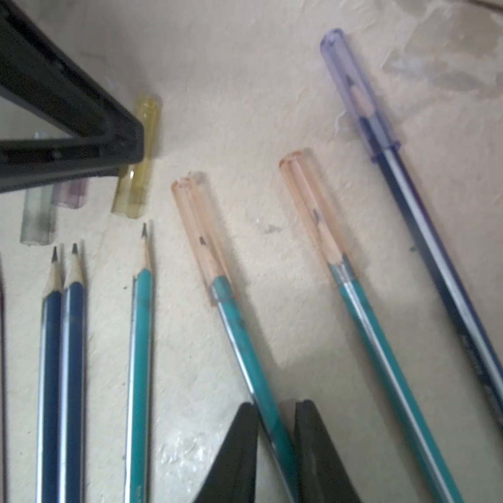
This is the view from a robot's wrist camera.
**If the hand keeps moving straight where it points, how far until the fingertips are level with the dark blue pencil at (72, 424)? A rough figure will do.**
1 centimetre

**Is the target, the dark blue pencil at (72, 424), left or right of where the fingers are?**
left

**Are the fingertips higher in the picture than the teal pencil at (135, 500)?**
yes

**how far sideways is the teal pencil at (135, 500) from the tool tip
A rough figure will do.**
left by 5 centimetres

